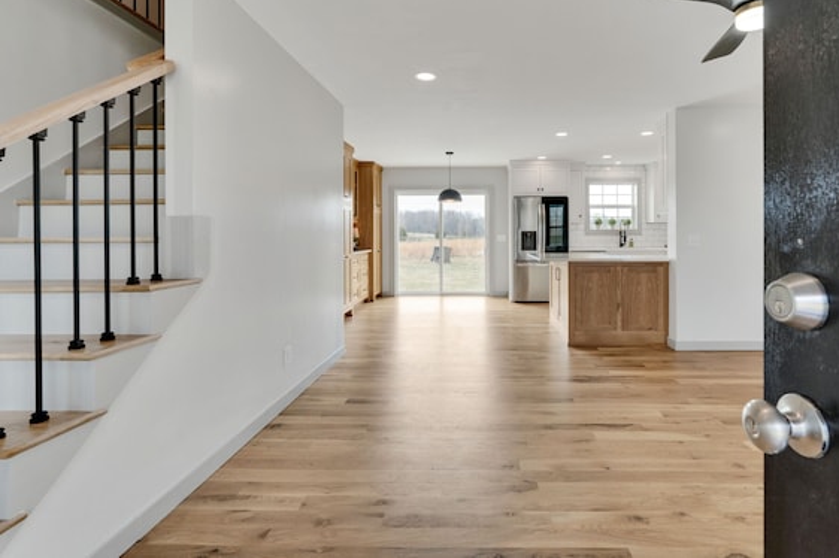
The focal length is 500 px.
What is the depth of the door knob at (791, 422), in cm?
52.2
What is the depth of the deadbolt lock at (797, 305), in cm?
50.9
